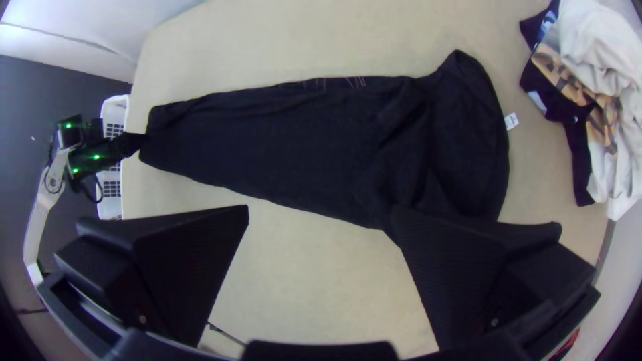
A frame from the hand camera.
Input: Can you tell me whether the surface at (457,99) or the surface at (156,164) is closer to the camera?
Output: surface at (457,99)
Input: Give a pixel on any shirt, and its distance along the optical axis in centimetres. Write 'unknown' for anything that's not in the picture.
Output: (280,143), 31.7 cm
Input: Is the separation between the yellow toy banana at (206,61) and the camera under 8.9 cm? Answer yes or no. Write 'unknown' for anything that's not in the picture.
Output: unknown
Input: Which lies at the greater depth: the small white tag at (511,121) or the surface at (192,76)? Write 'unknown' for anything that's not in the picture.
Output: surface at (192,76)
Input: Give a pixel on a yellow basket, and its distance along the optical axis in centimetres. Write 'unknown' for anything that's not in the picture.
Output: unknown
